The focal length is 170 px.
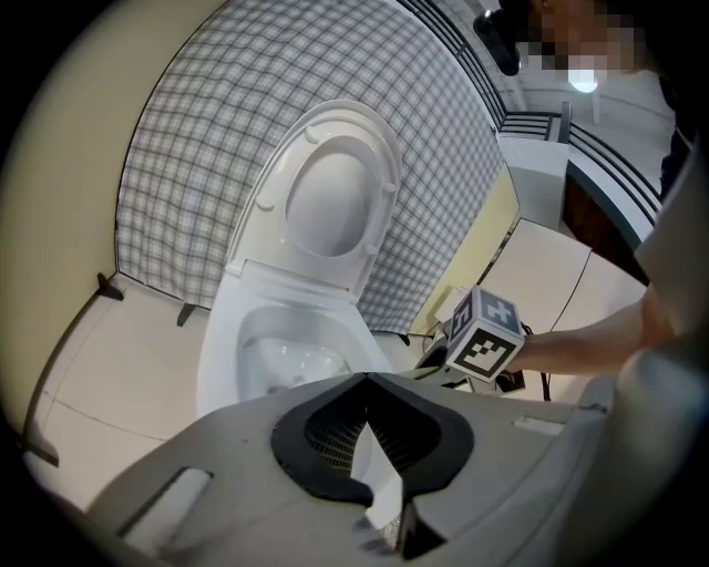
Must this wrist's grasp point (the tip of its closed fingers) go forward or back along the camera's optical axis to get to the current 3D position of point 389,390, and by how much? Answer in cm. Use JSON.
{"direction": "back", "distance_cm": 3.4}

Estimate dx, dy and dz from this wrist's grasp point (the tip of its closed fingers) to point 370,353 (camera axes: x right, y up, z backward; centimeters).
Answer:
(2.2, -10.4, -25.4)

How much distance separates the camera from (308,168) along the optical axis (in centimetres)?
36.8

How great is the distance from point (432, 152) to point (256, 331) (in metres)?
1.038

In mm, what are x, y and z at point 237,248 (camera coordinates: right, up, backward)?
(-271, 82, -327)

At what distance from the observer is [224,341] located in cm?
20.1

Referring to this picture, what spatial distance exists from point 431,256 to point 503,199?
96.4 centimetres

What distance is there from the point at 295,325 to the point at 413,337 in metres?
1.386

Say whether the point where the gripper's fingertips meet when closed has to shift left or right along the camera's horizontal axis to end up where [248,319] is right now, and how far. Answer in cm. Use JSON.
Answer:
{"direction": "left", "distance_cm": 21.5}

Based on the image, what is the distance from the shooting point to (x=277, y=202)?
32.3 centimetres

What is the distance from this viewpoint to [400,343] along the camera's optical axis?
4.308 ft

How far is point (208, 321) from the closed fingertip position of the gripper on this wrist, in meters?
0.263

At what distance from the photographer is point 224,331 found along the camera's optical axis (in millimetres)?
214

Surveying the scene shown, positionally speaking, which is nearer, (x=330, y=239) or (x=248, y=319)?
(x=248, y=319)

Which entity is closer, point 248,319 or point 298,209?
point 248,319

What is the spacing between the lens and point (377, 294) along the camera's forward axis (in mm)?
1017

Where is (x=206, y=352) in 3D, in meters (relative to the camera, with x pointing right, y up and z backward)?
(-0.200, -0.090, -0.168)

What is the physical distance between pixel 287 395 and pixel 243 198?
2.203 feet

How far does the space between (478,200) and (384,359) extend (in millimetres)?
1275

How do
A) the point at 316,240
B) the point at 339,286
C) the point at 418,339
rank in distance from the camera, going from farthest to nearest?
the point at 418,339 > the point at 339,286 > the point at 316,240

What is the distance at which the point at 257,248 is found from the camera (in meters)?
0.347

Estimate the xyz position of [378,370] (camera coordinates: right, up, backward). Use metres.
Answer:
(0.043, -0.178, -0.324)

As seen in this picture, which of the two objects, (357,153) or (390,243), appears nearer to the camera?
(357,153)

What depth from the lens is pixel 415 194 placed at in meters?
0.767

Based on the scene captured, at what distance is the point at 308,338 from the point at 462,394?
42.3cm

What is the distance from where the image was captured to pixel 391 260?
3.039 ft

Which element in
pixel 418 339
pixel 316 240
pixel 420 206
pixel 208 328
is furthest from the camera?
pixel 418 339
